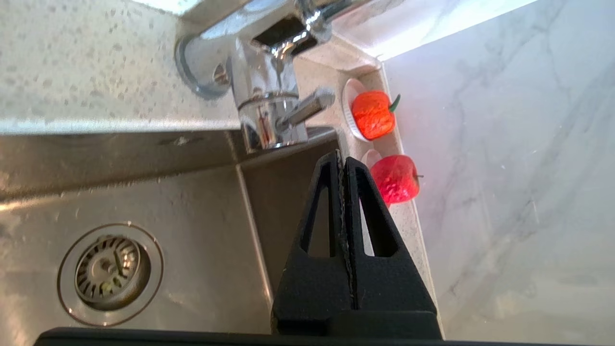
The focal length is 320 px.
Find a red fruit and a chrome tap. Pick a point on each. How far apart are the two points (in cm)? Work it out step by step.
Red fruit: pixel (394, 169), depth ~ 48.0 cm
Chrome tap: pixel (236, 58), depth ~ 22.5 cm
Offset across the image ~ 19.4 cm
Depth offset = 48.0 - 22.5 = 25.5 cm
Straight-line distance = sqrt(offset across the image**2 + depth offset**2) = sqrt(19.4**2 + 25.5**2) = 32.0 cm
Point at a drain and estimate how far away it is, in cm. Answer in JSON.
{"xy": [109, 275], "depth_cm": 37.2}
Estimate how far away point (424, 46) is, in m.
0.52
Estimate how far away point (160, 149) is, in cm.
29.2
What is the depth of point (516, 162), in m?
0.47
